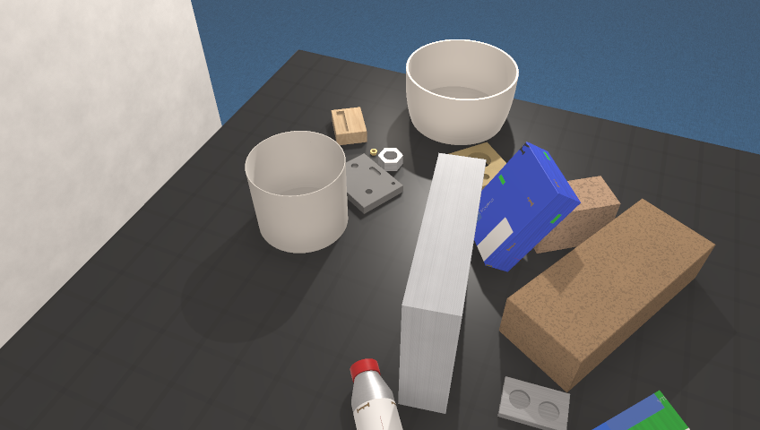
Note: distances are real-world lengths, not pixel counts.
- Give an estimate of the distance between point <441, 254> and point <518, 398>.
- 0.201 meters.
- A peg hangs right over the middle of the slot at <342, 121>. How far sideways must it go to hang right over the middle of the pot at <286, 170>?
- 0.197 meters.
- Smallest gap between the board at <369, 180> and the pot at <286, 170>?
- 0.010 meters.
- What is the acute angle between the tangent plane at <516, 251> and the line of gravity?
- 0°.
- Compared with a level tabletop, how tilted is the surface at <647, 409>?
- 28°.
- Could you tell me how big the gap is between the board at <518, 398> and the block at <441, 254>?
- 0.052 meters.
